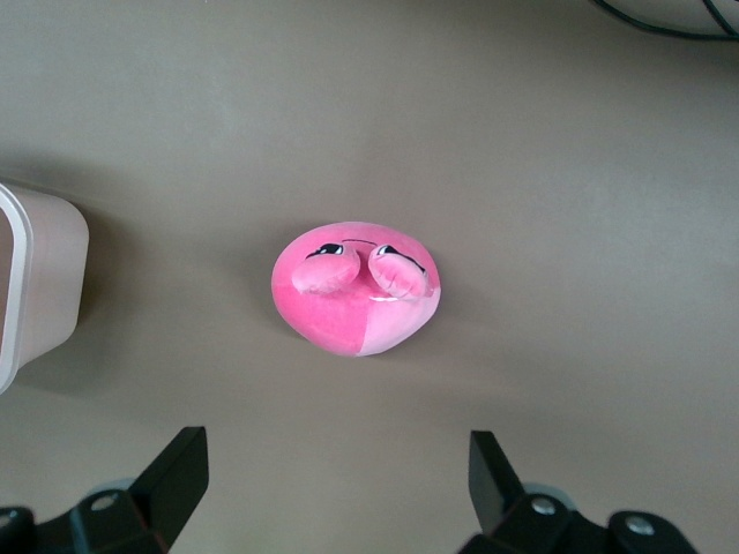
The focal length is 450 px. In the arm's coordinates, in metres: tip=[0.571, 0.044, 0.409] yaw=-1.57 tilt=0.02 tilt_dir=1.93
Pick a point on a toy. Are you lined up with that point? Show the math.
Toy: pixel (359, 290)
Spot straight below the gripper: (364, 308)
Error right in the image ≈ -0.004 m
Error up in the image ≈ 0.019 m
Image right, in the arm's axes = (cos(yaw), sin(yaw)) = (cos(-1.57), sin(-1.57)) = (0.001, -1.000)
Image up, in the arm's axes = (-sin(yaw), cos(yaw)) = (1.000, 0.001)
Move = error right · image right + error up · image up = -0.004 · (0.001, -1.000) + 0.019 · (1.000, 0.001) = (0.019, 0.004) m
New position = tip + move = (0.571, 0.044) + (0.019, 0.004) = (0.590, 0.048) m
Distance to move = √(0.019² + 0.004²) = 0.019 m
Lined up (within 0.02 m)? 0.019 < 0.02, so yes
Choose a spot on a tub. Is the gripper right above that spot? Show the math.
Tub: pixel (40, 278)
Spot straight below the gripper: (364, 308)
Error right in the image ≈ -0.336 m
Error up in the image ≈ 0.028 m
Image right, in the arm's axes = (cos(yaw), sin(yaw)) = (cos(-1.57), sin(-1.57)) = (0.001, -1.000)
Image up, in the arm's axes = (-sin(yaw), cos(yaw)) = (1.000, 0.001)
Move = error right · image right + error up · image up = -0.336 · (0.001, -1.000) + 0.028 · (1.000, 0.001) = (0.028, 0.336) m
New position = tip + move = (0.571, 0.044) + (0.028, 0.336) = (0.599, 0.380) m
Distance to move = √(0.028² + 0.336²) = 0.337 m
Lined up (within 0.02 m)? 0.337 ≥ 0.02, so no
